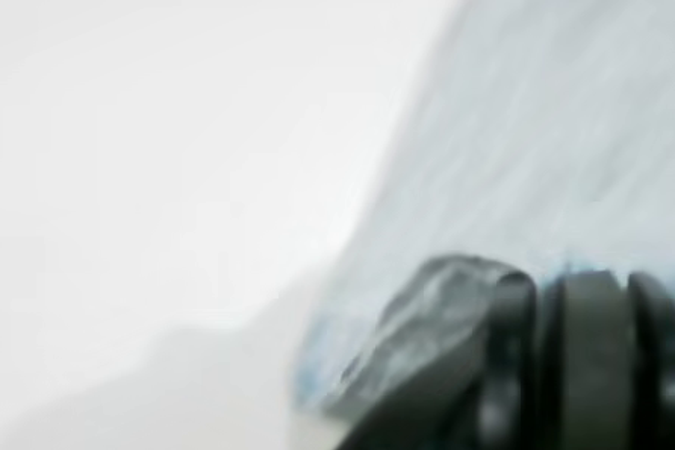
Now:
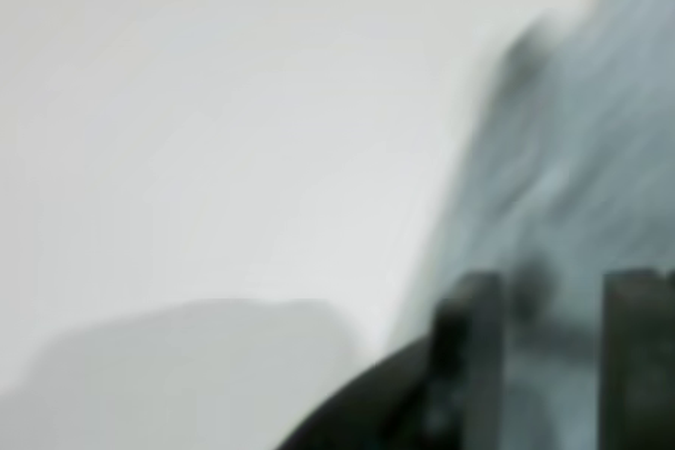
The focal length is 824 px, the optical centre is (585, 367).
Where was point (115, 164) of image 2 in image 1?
out of view
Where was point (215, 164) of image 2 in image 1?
out of view
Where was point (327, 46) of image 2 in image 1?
out of view
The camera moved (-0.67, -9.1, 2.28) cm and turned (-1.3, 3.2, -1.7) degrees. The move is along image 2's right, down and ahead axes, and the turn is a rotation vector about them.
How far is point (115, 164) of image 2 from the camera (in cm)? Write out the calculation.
In image 1: out of view, so can't triangulate
Depth: about 16.8 cm
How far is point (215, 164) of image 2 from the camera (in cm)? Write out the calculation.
In image 1: out of view, so can't triangulate
Depth: about 17.9 cm
